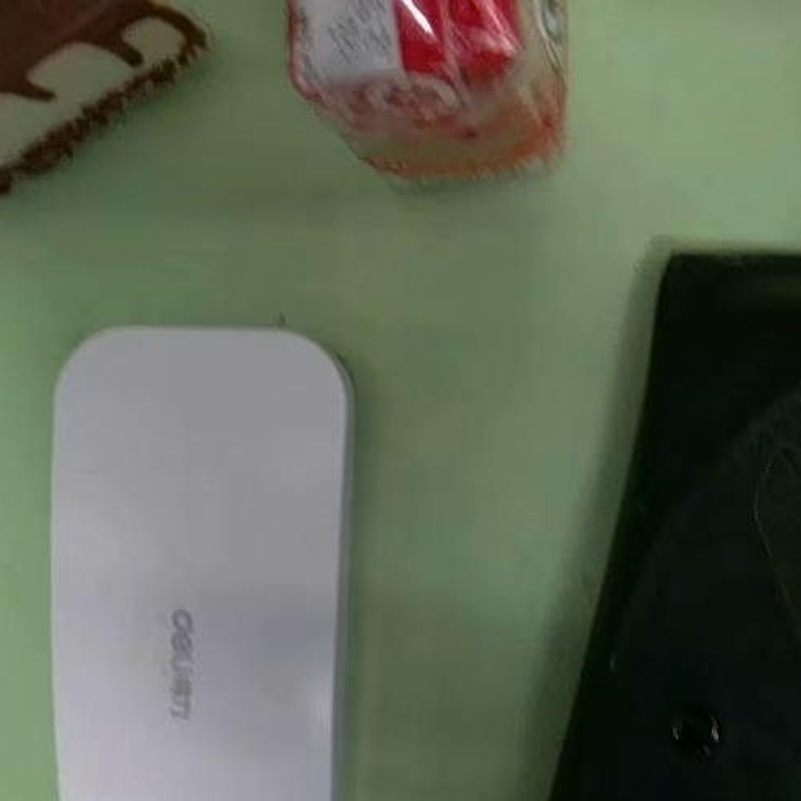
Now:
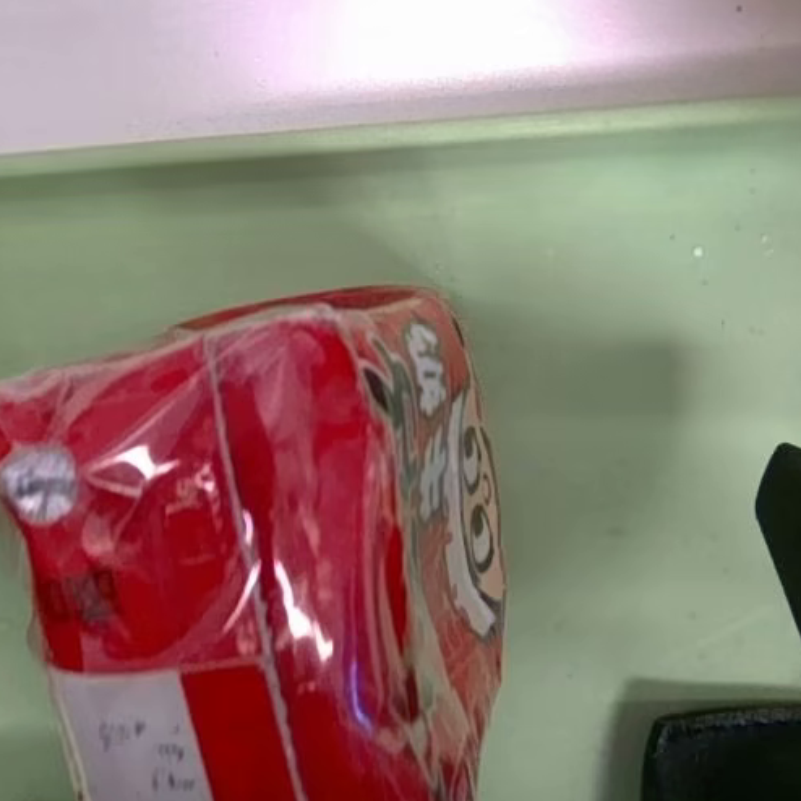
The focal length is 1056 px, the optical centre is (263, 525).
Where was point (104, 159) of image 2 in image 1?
out of view
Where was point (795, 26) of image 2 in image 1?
out of view
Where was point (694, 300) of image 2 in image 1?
out of view
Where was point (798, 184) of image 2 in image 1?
out of view
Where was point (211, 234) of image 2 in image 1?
out of view
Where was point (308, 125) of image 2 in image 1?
out of view
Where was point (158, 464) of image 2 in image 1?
out of view
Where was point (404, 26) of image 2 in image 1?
out of view
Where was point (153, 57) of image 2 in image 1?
out of view
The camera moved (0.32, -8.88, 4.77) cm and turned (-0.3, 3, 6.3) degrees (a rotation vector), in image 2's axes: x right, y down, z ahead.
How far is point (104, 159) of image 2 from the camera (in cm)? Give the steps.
In image 1: out of view, so can't triangulate
Depth by eye ≈ 15.7 cm
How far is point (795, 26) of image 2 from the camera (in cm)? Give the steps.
In image 1: out of view, so can't triangulate
Depth by eye ≈ 13.8 cm
